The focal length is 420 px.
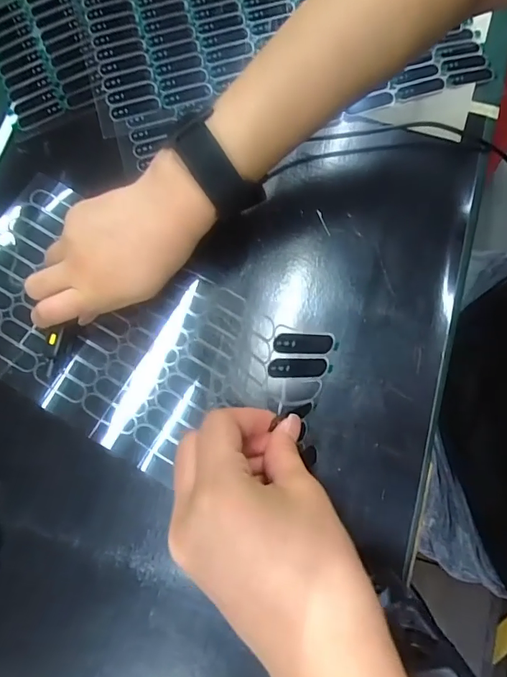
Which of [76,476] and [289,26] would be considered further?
[76,476]

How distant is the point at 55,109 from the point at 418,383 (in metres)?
0.35

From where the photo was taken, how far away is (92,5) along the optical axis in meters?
0.35

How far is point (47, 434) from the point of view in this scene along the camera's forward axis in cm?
27.7

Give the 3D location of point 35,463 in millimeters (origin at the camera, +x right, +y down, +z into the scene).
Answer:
(-142, 82, 275)

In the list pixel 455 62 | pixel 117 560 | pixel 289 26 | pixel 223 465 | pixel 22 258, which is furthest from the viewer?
pixel 455 62

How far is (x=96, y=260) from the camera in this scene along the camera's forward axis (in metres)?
0.26

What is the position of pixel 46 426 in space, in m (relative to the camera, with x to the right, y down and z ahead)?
(-0.136, 0.059, 0.277)

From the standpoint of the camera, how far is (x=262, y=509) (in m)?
0.15

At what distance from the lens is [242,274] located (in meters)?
0.31

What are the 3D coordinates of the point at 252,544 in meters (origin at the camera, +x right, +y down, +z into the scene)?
(0.000, 0.071, 0.144)

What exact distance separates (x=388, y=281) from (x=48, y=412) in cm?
25.0

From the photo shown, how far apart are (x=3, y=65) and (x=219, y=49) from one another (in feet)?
0.58

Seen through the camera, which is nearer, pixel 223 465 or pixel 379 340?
pixel 223 465

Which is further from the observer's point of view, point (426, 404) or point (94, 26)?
point (94, 26)

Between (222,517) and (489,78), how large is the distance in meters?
0.39

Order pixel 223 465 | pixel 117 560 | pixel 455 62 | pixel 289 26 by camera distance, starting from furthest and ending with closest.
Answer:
pixel 455 62, pixel 117 560, pixel 289 26, pixel 223 465

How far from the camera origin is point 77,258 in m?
0.26

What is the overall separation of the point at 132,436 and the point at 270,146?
199 millimetres

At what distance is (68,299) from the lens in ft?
0.86

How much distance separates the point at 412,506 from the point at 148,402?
0.605 ft

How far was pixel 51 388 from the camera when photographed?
0.28m

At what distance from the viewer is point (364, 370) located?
0.944ft
